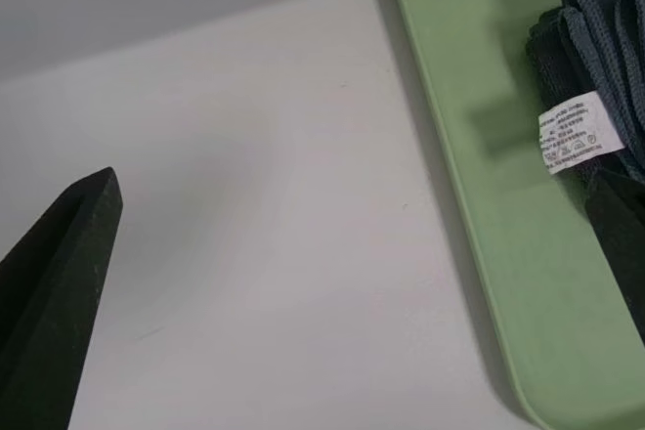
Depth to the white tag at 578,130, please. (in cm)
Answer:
The distance from the camera to the white tag at 578,130 is 24.8 cm.
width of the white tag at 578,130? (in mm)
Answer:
The real-world width of the white tag at 578,130 is close to 30 mm.
